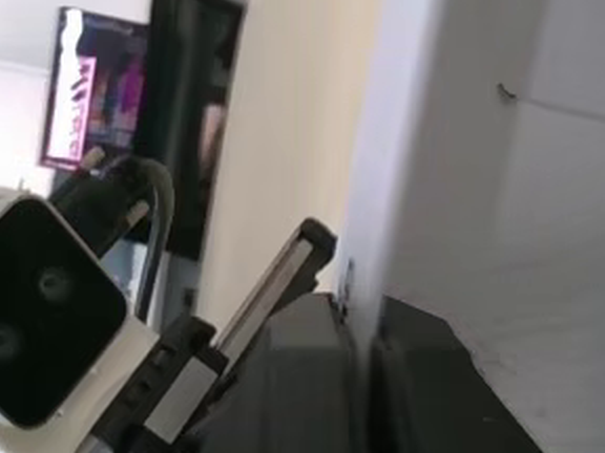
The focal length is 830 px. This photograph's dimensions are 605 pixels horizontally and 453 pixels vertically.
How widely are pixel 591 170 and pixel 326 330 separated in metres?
0.045

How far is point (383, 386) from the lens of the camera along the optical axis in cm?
7.6

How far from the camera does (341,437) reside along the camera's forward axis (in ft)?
0.221

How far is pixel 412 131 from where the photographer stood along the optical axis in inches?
3.65

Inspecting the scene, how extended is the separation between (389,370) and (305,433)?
0.040 feet

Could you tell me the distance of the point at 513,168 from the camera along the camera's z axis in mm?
105

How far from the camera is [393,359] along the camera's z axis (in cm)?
7.7

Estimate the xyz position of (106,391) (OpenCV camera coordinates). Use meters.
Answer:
(-0.046, 0.038, 0.189)

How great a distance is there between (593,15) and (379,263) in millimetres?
44

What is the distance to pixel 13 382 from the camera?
0.177 metres

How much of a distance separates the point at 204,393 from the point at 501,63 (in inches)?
4.71

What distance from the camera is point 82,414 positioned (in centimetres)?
18.5

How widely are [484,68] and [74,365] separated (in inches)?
4.81

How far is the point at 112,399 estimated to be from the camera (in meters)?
0.189

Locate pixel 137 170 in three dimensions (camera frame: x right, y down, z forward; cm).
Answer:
(-4.9, -1.6, 24.3)

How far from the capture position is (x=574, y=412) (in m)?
0.111

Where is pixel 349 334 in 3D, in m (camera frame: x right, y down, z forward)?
(0.005, 0.011, 0.087)
